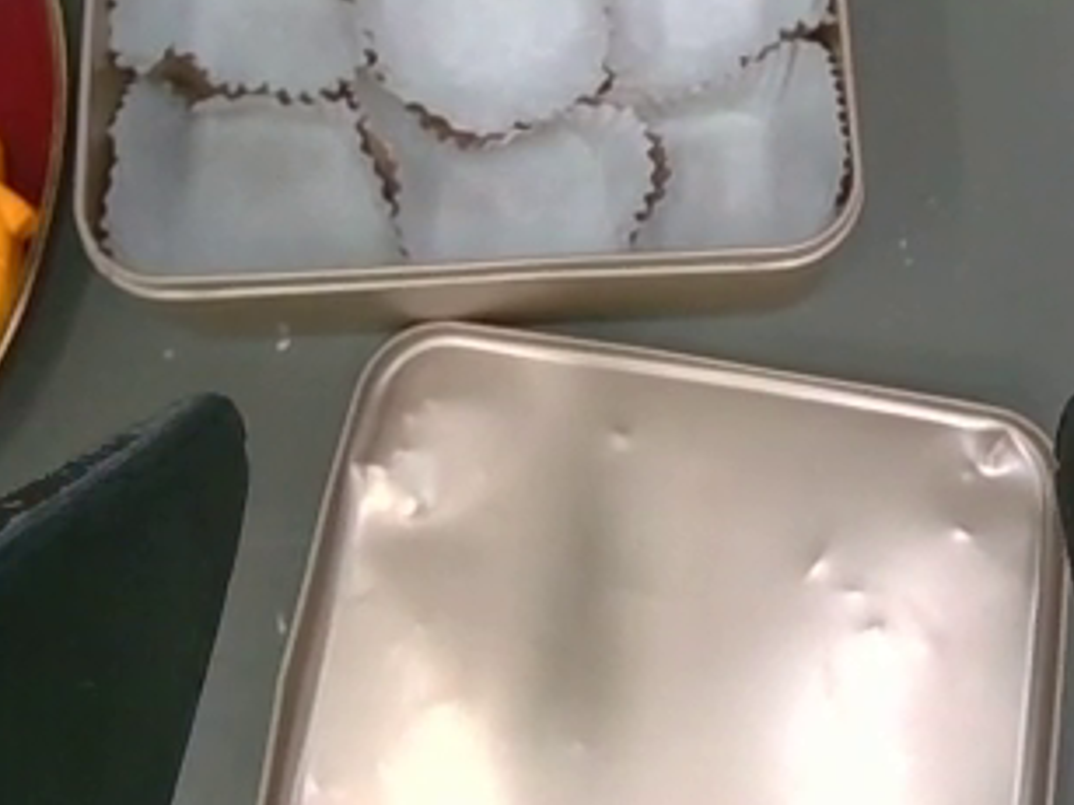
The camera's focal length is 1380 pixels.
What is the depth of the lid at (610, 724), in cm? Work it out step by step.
True size ≈ 19.5 cm
Edge pixels: (279, 689), (1055, 772)
Size in the image = √((1055 - 279)² + (772 - 689)²) = 780 px
Distance from the camera = focal length × true size / size in the image = 1380 × 19.5 / 780 = 34.5 cm
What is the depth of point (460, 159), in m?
0.36
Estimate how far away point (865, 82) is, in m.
0.39
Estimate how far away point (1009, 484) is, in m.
0.36
